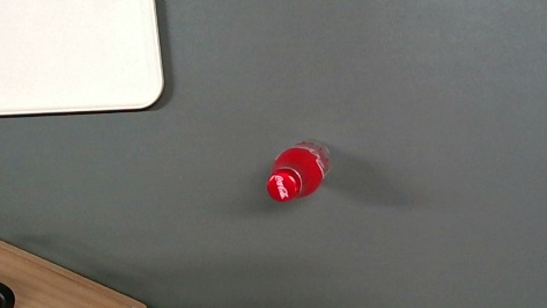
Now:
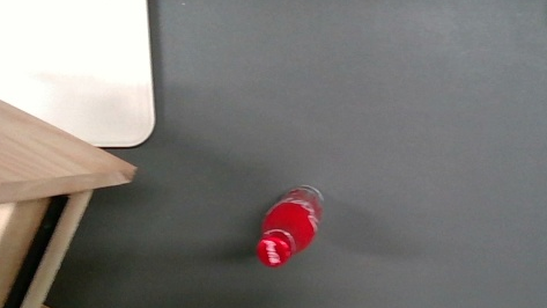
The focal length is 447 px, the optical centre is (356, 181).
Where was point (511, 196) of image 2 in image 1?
[514, 142]
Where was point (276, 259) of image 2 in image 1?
[286, 194]
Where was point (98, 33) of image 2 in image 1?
out of view
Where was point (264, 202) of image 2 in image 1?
[272, 157]
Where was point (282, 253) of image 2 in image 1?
[291, 188]
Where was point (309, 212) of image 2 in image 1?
[316, 157]
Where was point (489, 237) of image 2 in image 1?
[494, 184]
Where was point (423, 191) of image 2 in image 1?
[427, 141]
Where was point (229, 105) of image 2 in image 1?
[234, 64]
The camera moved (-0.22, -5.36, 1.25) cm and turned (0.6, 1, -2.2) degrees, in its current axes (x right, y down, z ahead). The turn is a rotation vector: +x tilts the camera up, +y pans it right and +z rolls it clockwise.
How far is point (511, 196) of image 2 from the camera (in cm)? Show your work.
Same point in image 1: (514, 142)
Lens distortion: small
With the camera's turn undone = (514, 142) rotated by (-0.6, -1, 2.2) degrees = (506, 153)
Disparity in y = 153 - 196 = -43 px
Pixels from centre = 153 - 181 = -28 px
Depth = (focal length * move down - pixels from centre * move ahead) / disparity = (447 * (-5.36) - (-28) * 1.25) / (-43) = (-2395.92 - (-35)) / (-43) = -2360.92 / (-43) = 54.9 cm
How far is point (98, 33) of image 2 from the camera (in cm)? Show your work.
Same point in image 1: out of view, so can't triangulate
Depth by eye: about 52.8 cm
